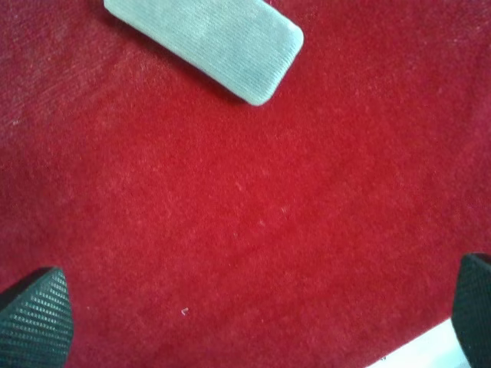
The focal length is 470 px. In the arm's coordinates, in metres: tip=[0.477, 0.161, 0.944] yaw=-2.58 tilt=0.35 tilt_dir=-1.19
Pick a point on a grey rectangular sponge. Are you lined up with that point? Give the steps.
Grey rectangular sponge: at (239, 41)
Spot straight below the gripper: (233, 204)
Offset right in the image ≈ 0.005 m
Offset up in the image ≈ 0.101 m
Image right, in the arm's axes = (cos(yaw), sin(yaw)) = (cos(-2.58), sin(-2.58)) = (-0.846, -0.533)
Image up, in the arm's axes = (-sin(yaw), cos(yaw)) = (0.533, -0.846)
Move = offset right * image right + offset up * image up = 0.005 * (-0.846, -0.533) + 0.101 * (0.533, -0.846) = (0.050, -0.088) m
New position = tip + move = (0.477, 0.161) + (0.050, -0.088) = (0.527, 0.073) m
Distance to move = sqrt(0.050^2 + (-0.088)^2) = 0.101 m
Lined up (within 0.02 m)? 0.101 >= 0.02, so no
